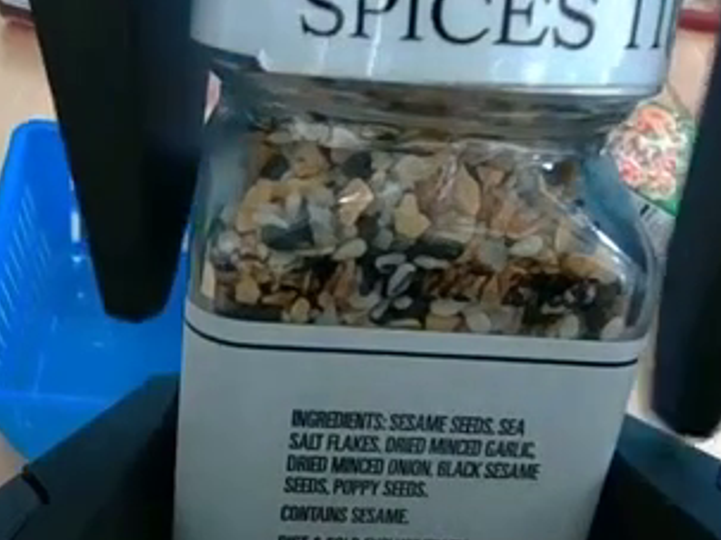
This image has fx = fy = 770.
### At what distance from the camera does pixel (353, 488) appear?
About 7.4 centimeters from the camera.

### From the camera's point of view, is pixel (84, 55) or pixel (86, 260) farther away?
Pixel (86, 260) is the more distant one.

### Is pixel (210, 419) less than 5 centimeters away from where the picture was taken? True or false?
false

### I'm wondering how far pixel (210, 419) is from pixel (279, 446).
~0.7 centimeters

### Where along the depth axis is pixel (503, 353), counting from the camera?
Roughly 7.2 centimeters from the viewpoint.

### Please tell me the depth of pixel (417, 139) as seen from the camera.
Looks like 6.8 centimeters.

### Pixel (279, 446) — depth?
About 7.2 centimeters.

